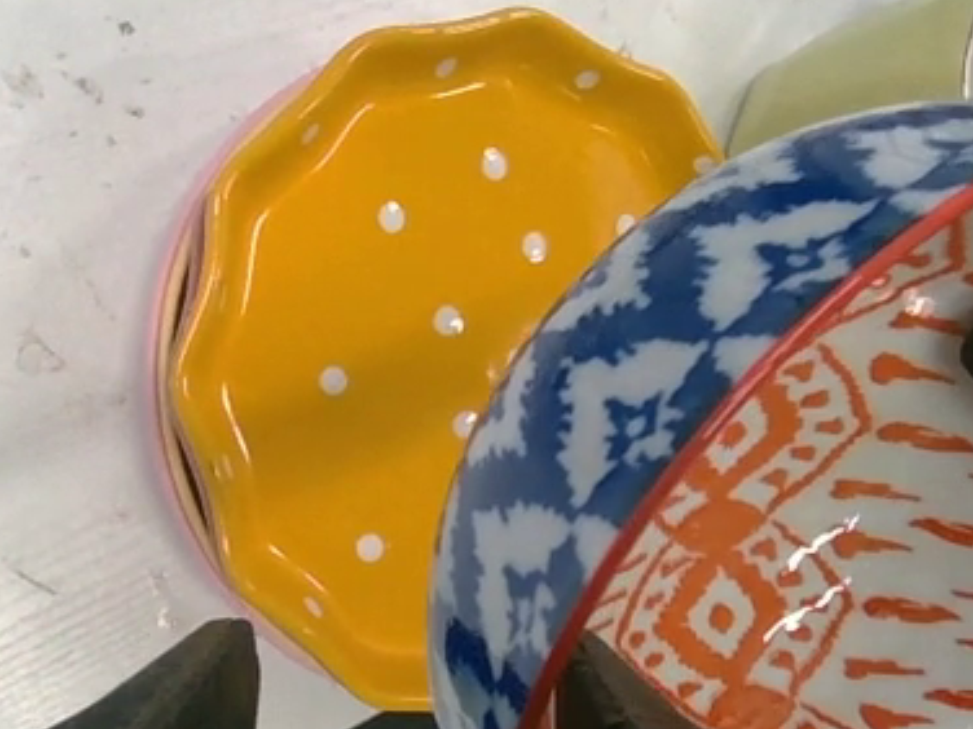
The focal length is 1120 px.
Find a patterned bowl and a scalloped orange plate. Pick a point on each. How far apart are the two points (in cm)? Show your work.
Patterned bowl: at (756, 497), depth ~ 17.1 cm
Scalloped orange plate: at (474, 148), depth ~ 31.1 cm
Difference across the image ~ 10.7 cm
Depth difference = 31.1 - 17.1 = 14.0 cm
Total distance = sqrt(difference across the image**2 + depth difference**2) = sqrt(10.7**2 + 14.0**2) = 17.6 cm
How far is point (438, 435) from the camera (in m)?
0.319
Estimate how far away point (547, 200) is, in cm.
32.5
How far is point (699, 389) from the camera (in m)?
0.086
